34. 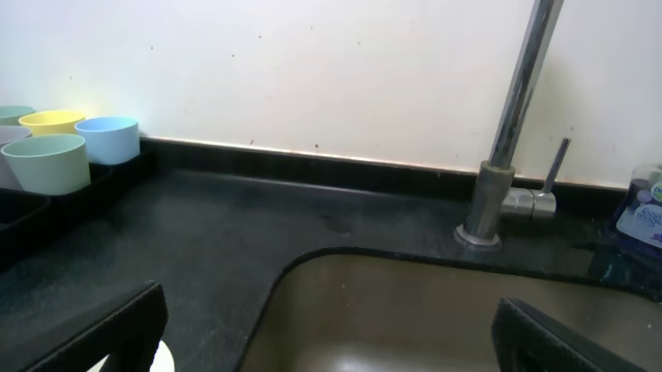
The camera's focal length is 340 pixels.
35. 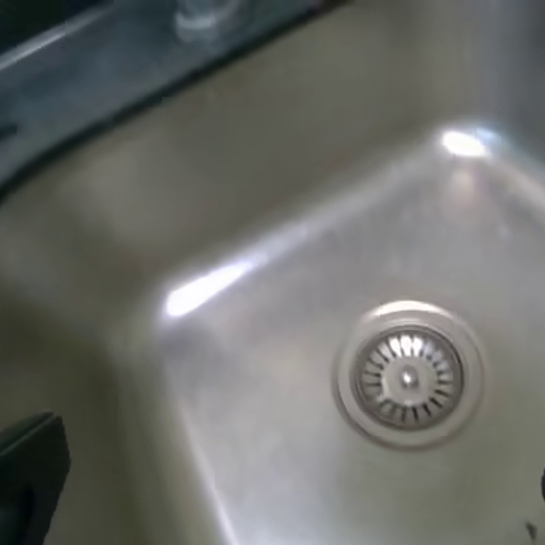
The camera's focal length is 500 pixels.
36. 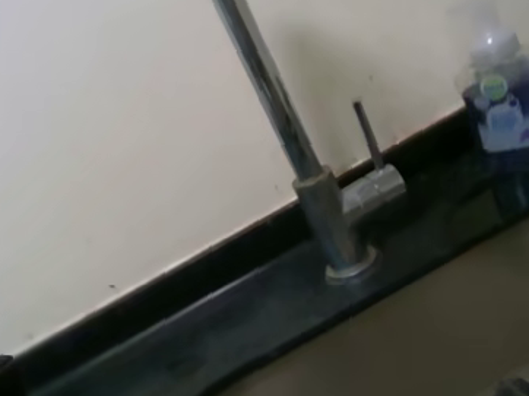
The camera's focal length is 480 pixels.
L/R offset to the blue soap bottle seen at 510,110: right: 7.9 inches
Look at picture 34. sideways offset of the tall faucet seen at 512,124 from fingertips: right: 6.6 inches
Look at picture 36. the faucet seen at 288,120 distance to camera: 15.0 inches
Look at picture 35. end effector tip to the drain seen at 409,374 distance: 10.6 inches
